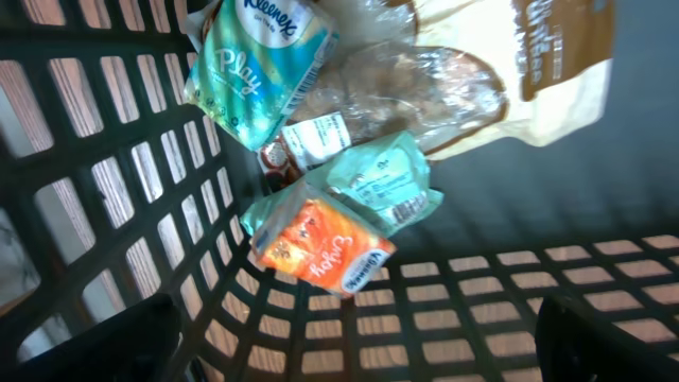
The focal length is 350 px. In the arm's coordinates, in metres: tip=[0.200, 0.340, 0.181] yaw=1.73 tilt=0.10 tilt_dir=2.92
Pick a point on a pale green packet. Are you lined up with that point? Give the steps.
Pale green packet: at (376, 175)
Where the gripper would land: (332, 175)
Offset right in the picture ≈ 0.027 m
Offset up in the picture ≈ 0.000 m
Picture right, in the arm's axes = (cos(yaw), sin(yaw)) = (cos(1.73), sin(1.73)) = (-0.159, 0.987)
Picture up, in the arm's axes = (-sin(yaw), cos(yaw)) = (-0.987, -0.159)
Move = offset right · picture right + offset up · picture up = 0.027 · (-0.159, 0.987) + 0.000 · (-0.987, -0.159) = (-0.004, 0.027) m
New position = tip + move = (0.200, 0.340) + (-0.004, 0.027) = (0.196, 0.367) m
Distance to move = √((-0.004)² + 0.027²) = 0.027 m
Lined up (within 0.02 m)? 0.027 ≥ 0.02, so no
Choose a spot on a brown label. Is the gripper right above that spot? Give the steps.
Brown label: at (564, 33)
Where the gripper would land: (332, 175)
Offset right in the picture ≈ 0.129 m
Offset up in the picture ≈ 0.082 m
Picture right, in the arm's axes = (cos(yaw), sin(yaw)) = (cos(1.73), sin(1.73)) = (-0.159, 0.987)
Picture up, in the arm's axes = (-sin(yaw), cos(yaw)) = (-0.987, -0.159)
Move = offset right · picture right + offset up · picture up = 0.129 · (-0.159, 0.987) + 0.082 · (-0.987, -0.159) = (-0.101, 0.114) m
New position = tip + move = (0.200, 0.340) + (-0.101, 0.114) = (0.099, 0.454) m
Distance to move = √((-0.101)² + 0.114²) = 0.152 m
Lined up (within 0.02 m)? 0.152 ≥ 0.02, so no
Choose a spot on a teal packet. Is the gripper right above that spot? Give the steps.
Teal packet: at (270, 42)
Where the gripper would land: (332, 175)
Offset right in the picture ≈ -0.030 m
Offset up in the picture ≈ 0.073 m
Picture right, in the arm's axes = (cos(yaw), sin(yaw)) = (cos(1.73), sin(1.73)) = (-0.159, 0.987)
Picture up, in the arm's axes = (-sin(yaw), cos(yaw)) = (-0.987, -0.159)
Move = offset right · picture right + offset up · picture up = -0.030 · (-0.159, 0.987) + 0.073 · (-0.987, -0.159) = (-0.067, -0.041) m
New position = tip + move = (0.200, 0.340) + (-0.067, -0.041) = (0.133, 0.299) m
Distance to move = √((-0.067)² + (-0.041)²) = 0.079 m
Lined up (within 0.02 m)? 0.079 ≥ 0.02, so no
